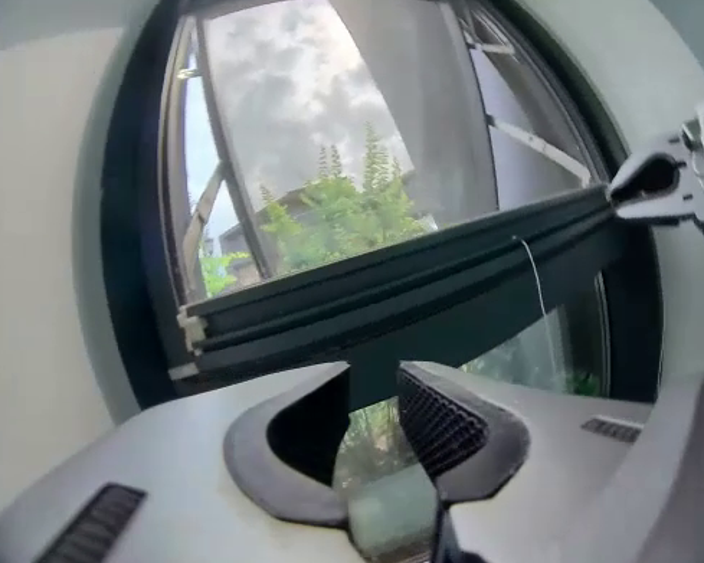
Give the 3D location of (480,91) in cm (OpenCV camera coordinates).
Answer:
(33.9, -51.0, 39.8)

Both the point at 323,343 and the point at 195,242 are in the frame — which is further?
the point at 195,242

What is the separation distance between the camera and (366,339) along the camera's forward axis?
0.189 m

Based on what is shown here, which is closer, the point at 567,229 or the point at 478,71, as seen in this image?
the point at 567,229

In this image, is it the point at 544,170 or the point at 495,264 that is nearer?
the point at 495,264

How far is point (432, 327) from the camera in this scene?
19.5cm

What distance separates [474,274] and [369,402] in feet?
0.516

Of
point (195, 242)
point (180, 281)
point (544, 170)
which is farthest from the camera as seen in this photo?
point (544, 170)

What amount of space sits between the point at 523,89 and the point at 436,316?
584mm

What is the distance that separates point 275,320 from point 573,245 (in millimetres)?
382

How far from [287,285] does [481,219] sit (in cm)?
20.3

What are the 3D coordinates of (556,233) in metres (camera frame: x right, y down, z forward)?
(0.259, -0.055, 0.205)

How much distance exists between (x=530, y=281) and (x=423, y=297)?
144 mm

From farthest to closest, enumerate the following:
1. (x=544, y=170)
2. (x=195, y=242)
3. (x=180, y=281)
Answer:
(x=544, y=170) → (x=195, y=242) → (x=180, y=281)

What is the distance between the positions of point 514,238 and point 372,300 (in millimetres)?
175

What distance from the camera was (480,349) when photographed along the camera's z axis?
202mm

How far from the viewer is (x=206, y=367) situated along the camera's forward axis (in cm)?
16.9

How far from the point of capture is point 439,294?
18.8 centimetres

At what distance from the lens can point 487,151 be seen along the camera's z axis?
0.467 m

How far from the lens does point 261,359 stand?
0.175m

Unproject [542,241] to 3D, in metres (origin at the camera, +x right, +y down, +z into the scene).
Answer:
(0.225, -0.043, 0.201)

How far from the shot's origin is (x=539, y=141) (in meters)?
0.332

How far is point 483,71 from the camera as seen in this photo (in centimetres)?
36.5
